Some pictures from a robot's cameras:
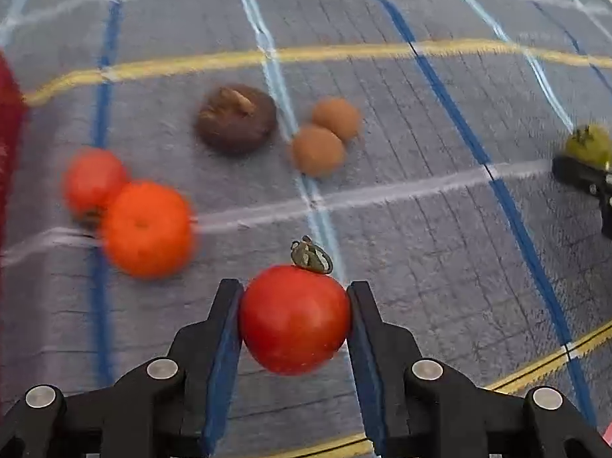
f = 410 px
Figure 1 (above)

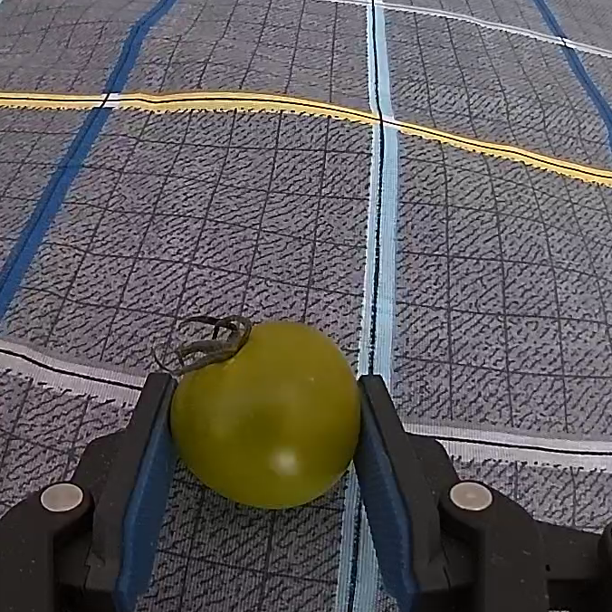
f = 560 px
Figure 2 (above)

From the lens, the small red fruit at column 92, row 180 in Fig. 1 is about 0.159 m away.
